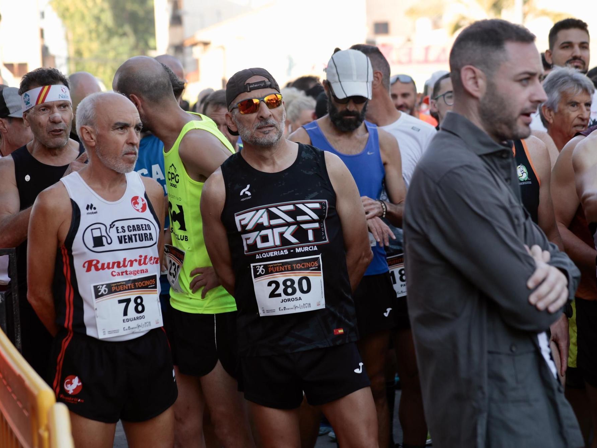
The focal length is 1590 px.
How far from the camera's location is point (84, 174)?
795cm

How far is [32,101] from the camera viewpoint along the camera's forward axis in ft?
32.6

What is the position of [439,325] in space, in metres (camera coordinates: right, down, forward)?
(0.49, 0.35, 5.46)

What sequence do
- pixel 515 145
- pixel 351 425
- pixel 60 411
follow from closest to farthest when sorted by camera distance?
pixel 60 411
pixel 351 425
pixel 515 145

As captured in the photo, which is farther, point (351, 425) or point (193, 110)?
point (193, 110)

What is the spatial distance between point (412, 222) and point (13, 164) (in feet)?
15.4

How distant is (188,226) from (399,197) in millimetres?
1551

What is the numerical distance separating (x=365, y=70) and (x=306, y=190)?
7.50 feet

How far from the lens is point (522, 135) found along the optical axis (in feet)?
18.2

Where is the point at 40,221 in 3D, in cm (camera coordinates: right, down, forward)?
(-123, -1, 755)

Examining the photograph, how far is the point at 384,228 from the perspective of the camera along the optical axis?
9104 mm

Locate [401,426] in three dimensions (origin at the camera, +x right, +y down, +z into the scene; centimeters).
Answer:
(70, 137, 1070)

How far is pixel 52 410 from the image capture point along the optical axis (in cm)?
463

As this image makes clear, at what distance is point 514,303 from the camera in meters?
5.11

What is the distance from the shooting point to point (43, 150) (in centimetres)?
985

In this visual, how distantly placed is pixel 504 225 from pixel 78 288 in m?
2.97

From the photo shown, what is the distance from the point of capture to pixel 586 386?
904cm

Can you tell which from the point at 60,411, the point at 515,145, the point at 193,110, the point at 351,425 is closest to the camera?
the point at 60,411

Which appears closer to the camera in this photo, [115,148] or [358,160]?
[115,148]

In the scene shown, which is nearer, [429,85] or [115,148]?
[115,148]

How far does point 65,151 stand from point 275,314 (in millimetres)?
2835

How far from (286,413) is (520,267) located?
3043 millimetres

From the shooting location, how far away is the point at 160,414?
7888 millimetres
